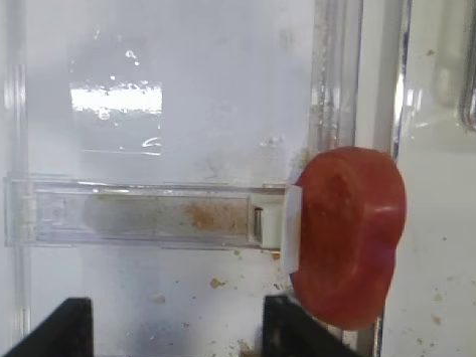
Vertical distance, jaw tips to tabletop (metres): 0.16
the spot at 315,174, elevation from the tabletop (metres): 0.04
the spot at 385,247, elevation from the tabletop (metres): 0.07
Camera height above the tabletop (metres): 0.27
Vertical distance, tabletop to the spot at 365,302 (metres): 0.07
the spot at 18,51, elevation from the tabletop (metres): 0.00
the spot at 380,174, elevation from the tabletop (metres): 0.06
